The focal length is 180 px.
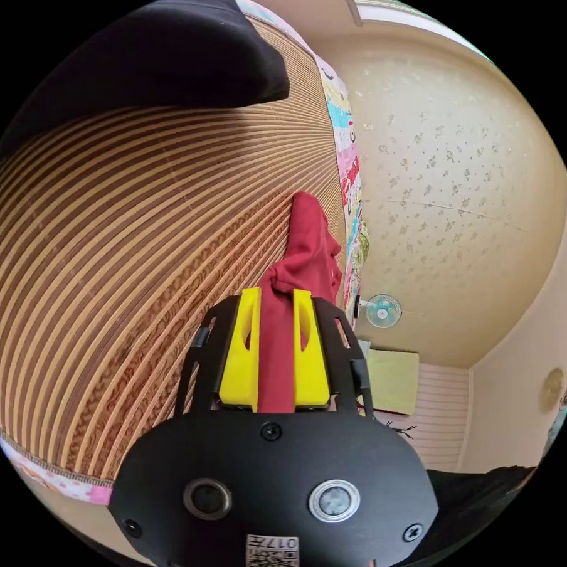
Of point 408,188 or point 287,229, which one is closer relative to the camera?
point 287,229

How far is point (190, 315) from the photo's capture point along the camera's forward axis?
0.11 m

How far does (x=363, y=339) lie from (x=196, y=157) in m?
2.23

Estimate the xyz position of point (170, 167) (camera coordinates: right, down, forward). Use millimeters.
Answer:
(-65, -69, 78)

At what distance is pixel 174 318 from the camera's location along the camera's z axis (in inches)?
3.86

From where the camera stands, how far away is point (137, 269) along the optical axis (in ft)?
0.24

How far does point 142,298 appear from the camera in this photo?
0.255ft

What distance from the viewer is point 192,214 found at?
0.10m

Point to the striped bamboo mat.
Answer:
(113, 238)

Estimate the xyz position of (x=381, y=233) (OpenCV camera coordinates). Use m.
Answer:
(0.678, -0.351, 1.095)

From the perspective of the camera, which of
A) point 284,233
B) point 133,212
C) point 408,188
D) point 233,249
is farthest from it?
point 408,188

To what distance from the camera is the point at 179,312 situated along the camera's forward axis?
0.10 meters

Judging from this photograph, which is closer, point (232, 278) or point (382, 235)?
point (232, 278)

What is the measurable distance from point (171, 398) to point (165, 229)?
0.373ft

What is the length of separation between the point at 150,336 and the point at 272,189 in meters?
0.18

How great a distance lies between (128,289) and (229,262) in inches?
3.15

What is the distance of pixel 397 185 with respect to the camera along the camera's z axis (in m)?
0.85

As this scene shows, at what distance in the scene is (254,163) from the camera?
145 mm
